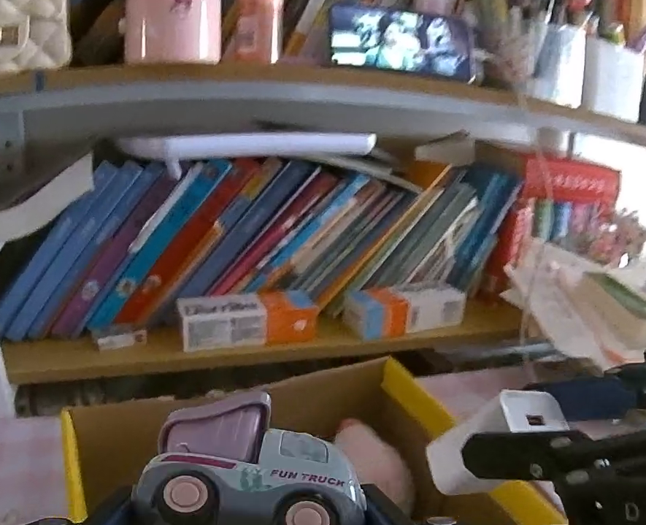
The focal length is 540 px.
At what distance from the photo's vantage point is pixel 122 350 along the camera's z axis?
0.540 m

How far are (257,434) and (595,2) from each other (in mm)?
823

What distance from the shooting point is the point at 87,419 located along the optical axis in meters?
0.310

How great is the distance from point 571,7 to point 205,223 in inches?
19.60

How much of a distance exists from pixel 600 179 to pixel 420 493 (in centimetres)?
63.5

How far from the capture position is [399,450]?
1.251 ft

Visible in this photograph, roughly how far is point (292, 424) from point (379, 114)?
19.96 inches

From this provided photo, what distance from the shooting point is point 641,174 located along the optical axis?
79.5cm

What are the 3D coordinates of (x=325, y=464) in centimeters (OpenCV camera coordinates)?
(0.1, 4.9, 12.6)

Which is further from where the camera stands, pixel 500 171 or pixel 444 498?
pixel 500 171

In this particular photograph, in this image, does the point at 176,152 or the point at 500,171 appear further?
the point at 500,171

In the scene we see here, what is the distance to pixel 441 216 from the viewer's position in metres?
0.676

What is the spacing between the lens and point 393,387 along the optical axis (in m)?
0.392

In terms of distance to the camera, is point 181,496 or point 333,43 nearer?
point 181,496

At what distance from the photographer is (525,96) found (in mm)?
567

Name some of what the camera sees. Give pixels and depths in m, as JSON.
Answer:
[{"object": "toy truck", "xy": [250, 504], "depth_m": 0.113}]

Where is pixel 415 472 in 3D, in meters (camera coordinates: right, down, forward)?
(0.069, 0.146, 0.363)

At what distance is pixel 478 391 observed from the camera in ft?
1.963
